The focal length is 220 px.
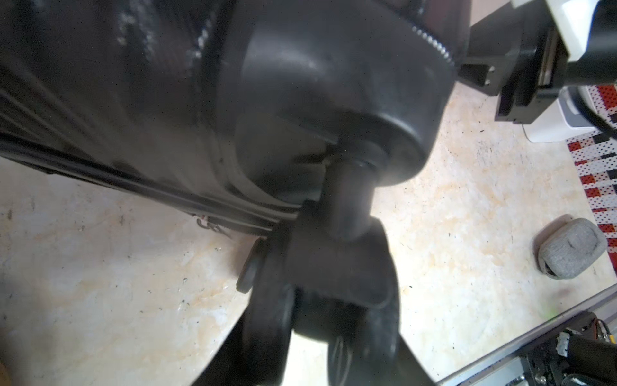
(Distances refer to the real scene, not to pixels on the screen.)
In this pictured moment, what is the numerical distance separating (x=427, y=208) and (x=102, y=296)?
0.405 metres

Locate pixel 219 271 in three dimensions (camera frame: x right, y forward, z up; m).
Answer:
(-0.098, 0.232, -0.082)

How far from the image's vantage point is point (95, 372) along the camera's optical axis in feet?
0.615

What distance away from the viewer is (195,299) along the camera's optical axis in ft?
0.724

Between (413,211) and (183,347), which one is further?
(413,211)

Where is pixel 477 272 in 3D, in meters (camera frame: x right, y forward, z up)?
(0.268, 0.344, -0.122)

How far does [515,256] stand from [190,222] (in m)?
0.513

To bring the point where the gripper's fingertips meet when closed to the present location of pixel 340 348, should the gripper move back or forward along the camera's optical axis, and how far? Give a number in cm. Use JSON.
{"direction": "back", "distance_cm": 3.2}

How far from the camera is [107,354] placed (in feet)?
0.631

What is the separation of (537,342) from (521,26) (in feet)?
1.411

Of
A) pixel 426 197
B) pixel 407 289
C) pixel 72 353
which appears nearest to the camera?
pixel 72 353

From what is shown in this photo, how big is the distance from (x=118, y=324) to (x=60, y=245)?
0.086 metres

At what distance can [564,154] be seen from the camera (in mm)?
491

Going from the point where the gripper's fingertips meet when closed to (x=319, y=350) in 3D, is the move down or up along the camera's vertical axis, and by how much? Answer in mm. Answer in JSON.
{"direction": "down", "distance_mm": 120}

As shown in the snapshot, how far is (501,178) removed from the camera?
40.6 cm

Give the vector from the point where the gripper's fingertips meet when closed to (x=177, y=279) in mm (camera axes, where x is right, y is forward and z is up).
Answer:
(-134, 124, -34)

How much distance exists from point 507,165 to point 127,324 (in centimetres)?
61.8

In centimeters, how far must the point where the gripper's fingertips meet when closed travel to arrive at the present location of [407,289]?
25.7

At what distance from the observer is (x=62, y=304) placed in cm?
19.0

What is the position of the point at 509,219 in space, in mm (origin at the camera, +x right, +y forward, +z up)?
(360, 389, -49)

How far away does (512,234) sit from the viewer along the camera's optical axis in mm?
384

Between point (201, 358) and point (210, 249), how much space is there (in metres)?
0.098

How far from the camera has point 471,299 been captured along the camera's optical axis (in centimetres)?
33.0

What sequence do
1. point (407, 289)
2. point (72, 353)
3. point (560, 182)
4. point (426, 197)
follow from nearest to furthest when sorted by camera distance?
point (72, 353) → point (407, 289) → point (426, 197) → point (560, 182)

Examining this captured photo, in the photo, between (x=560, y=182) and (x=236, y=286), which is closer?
(x=236, y=286)

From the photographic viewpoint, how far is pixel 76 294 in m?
0.194

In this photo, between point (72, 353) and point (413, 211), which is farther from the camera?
point (413, 211)
